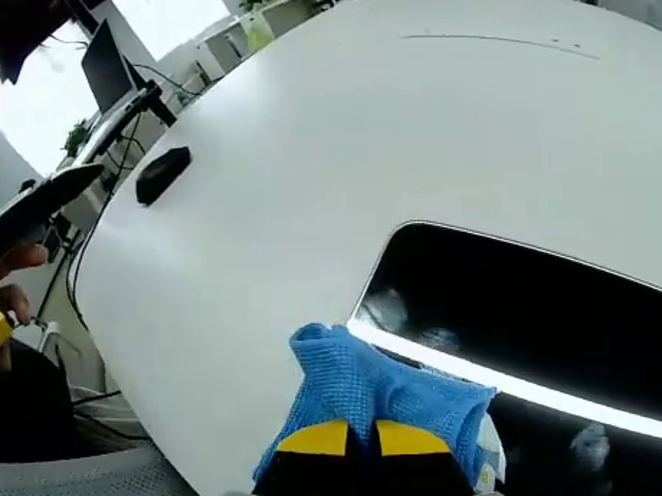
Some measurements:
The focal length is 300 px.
For my depth test, please say which of the blue cleaning cloth located at column 376, row 394 and point column 166, row 166 is the farther object. point column 166, row 166
Camera-to-point column 164, row 374 range? 19 cm
How far away from the viewer does point column 475, row 88 sit? 25 cm
Which one's further back, point column 245, row 55 or point column 171, row 357? point column 245, row 55
